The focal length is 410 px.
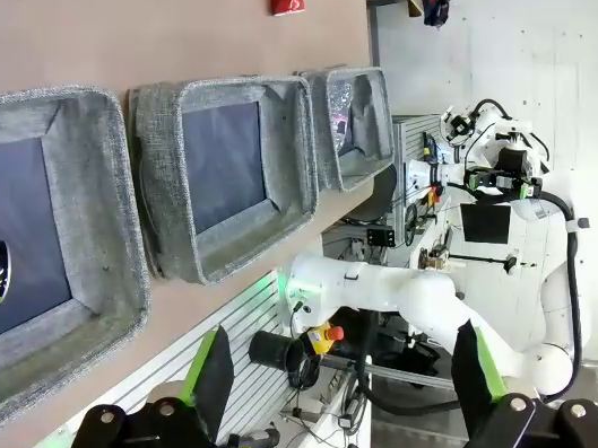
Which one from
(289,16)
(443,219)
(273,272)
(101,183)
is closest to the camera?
(101,183)

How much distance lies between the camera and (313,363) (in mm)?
1121

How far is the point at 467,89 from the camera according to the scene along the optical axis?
314.1cm

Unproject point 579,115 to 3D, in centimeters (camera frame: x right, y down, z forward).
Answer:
(226.0, -89.7, 269.5)

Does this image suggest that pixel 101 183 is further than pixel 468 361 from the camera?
Yes

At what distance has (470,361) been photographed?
11.6 centimetres

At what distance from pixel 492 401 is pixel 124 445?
9.5 centimetres

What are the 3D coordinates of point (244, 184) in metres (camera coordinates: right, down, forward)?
(-0.080, -0.059, 0.601)

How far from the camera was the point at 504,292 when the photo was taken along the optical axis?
342.2cm

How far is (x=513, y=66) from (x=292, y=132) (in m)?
3.090

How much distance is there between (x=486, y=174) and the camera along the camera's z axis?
2.417 ft

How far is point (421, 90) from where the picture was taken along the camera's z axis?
3.353 m

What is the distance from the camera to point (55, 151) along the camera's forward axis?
0.330 m

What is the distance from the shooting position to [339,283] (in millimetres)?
962

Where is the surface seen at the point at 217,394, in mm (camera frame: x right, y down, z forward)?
(-26, 53, 119)

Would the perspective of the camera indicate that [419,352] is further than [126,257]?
Yes

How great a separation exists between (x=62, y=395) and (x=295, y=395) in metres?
0.859

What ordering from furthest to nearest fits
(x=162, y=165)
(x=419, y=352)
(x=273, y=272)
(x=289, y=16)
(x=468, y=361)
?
1. (x=419, y=352)
2. (x=273, y=272)
3. (x=289, y=16)
4. (x=162, y=165)
5. (x=468, y=361)

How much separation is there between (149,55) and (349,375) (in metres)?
1.101

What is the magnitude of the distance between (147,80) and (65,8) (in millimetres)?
134

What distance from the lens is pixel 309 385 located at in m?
1.124

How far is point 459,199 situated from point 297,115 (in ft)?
7.875

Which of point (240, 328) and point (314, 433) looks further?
point (314, 433)
